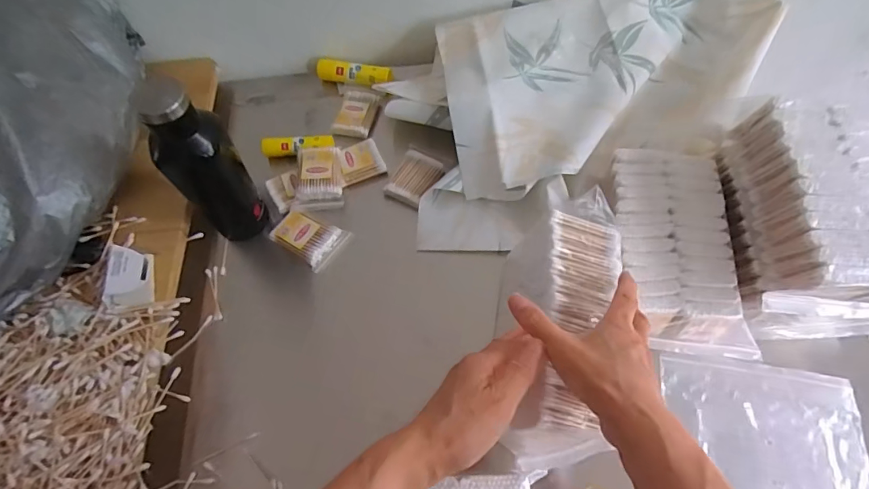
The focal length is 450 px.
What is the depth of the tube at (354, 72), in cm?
67.9
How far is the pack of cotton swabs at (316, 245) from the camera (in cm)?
57.4
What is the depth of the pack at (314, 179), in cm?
59.2
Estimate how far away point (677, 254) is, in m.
0.469
